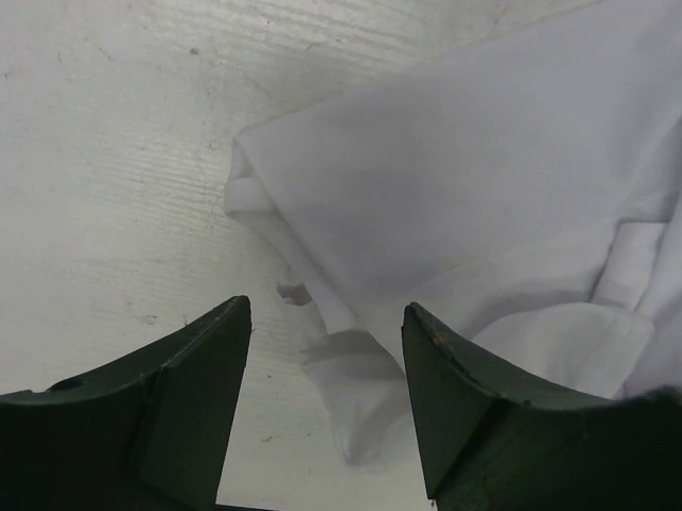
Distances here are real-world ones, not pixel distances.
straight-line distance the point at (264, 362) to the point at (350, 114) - 5.4 in.
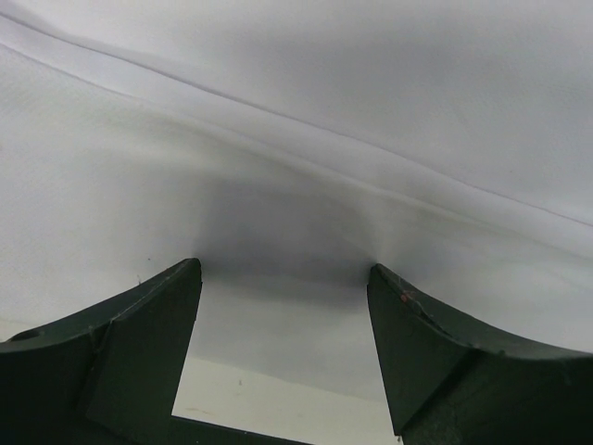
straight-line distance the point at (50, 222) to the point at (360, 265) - 5.1 in.
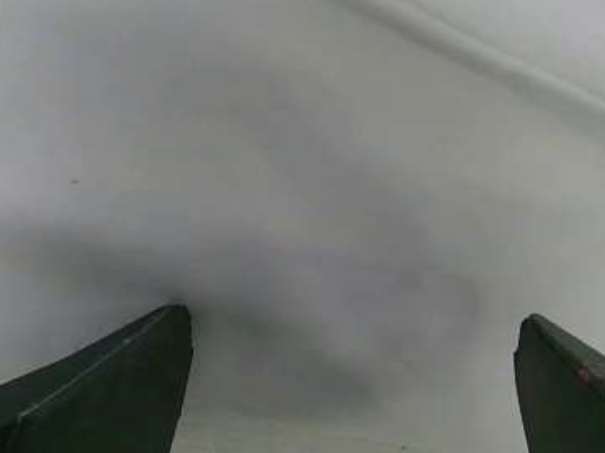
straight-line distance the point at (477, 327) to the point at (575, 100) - 2.5 in.
